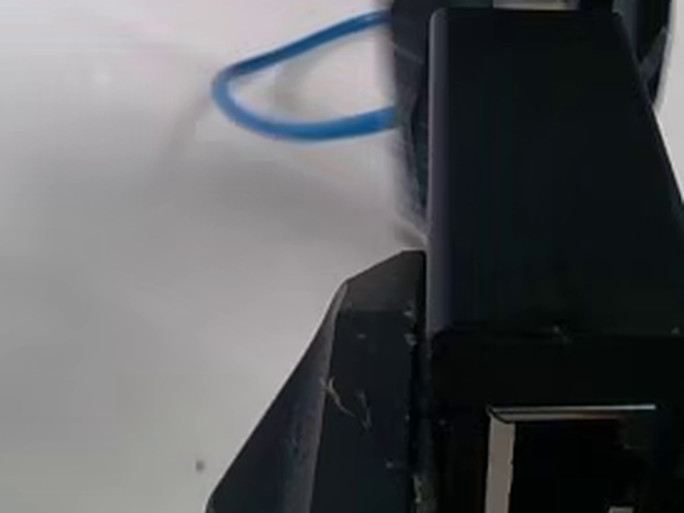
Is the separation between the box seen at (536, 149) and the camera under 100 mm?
yes
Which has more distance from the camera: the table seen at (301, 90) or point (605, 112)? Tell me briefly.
The table seen at (301, 90), I'd say.
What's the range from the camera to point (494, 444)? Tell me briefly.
Approximately 68 mm.
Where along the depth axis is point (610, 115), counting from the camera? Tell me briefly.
Roughly 83 mm.
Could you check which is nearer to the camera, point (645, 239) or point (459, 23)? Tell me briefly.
Point (645, 239), it seems.
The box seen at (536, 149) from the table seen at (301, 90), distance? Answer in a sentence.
I get 259 mm.
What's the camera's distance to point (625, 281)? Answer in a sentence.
It's 66 mm away.
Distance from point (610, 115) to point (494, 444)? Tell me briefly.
Somewhere around 32 mm.
